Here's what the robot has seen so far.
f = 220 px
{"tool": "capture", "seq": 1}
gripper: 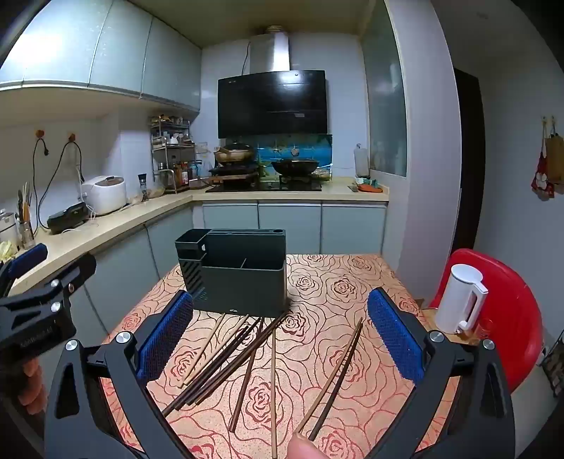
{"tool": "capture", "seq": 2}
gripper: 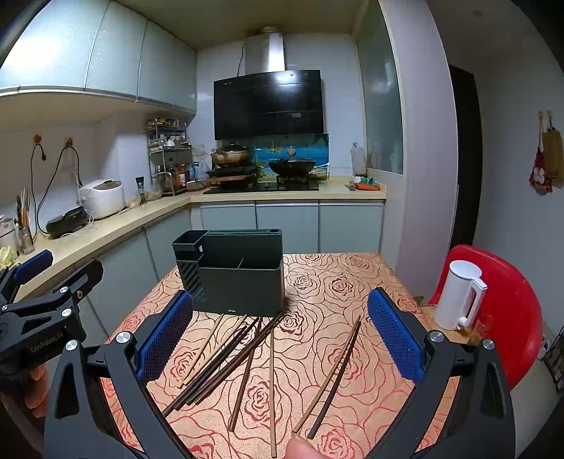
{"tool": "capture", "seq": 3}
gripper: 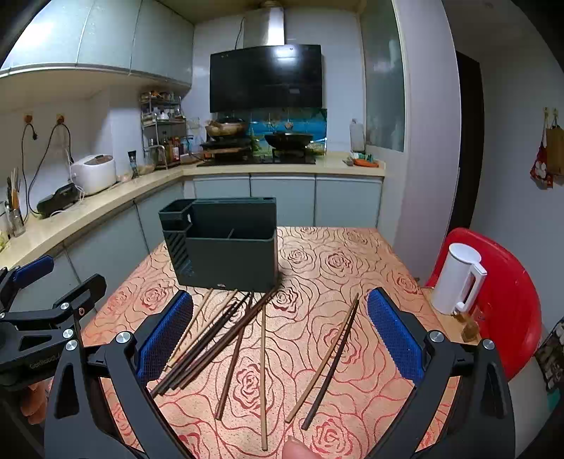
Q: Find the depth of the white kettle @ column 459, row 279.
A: 51.1 cm.
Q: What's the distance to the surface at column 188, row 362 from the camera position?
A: 24.9 cm.
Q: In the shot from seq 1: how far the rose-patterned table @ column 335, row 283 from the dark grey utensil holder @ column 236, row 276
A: 26.7 cm.
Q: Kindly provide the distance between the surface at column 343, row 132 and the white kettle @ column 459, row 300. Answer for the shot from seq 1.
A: 144.8 cm.
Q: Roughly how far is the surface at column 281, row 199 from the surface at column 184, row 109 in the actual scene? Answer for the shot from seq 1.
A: 111.7 cm.
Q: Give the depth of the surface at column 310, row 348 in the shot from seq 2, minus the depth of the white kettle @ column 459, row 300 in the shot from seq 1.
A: -17.7 cm.
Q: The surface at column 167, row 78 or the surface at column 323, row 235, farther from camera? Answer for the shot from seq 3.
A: The surface at column 167, row 78.
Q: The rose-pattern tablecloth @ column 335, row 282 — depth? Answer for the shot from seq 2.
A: 52.7 cm.
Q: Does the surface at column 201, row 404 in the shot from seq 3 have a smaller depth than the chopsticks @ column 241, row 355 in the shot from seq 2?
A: Yes.
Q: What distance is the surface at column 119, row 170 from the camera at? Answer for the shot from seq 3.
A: 105.7 cm.
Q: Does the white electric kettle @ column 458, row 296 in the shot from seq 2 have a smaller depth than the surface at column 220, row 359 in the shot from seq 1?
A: No.
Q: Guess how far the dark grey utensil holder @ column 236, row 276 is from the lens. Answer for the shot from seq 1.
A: 38.9 cm.
